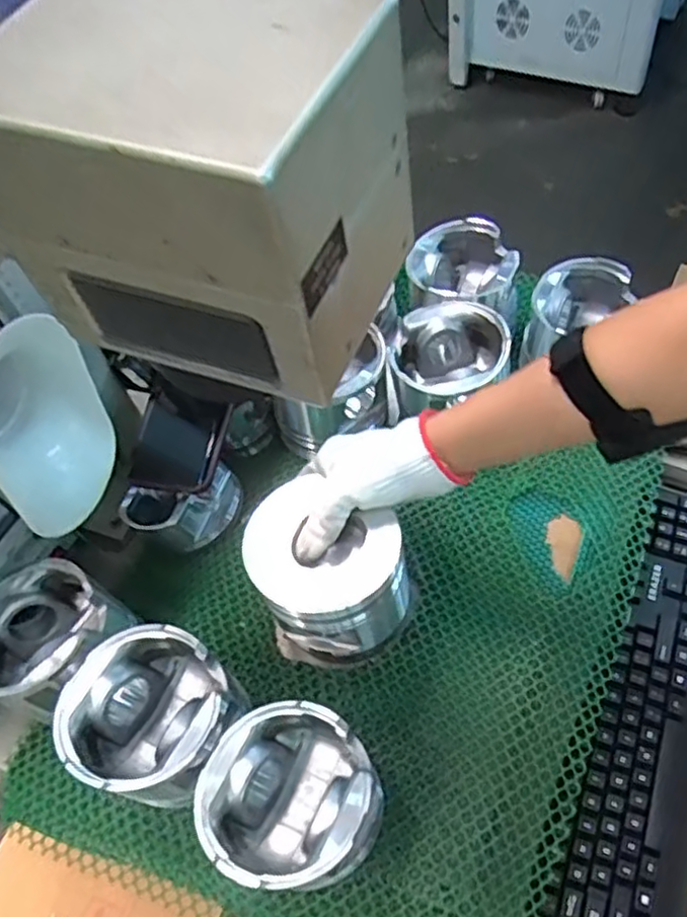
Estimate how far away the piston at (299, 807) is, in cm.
48.1
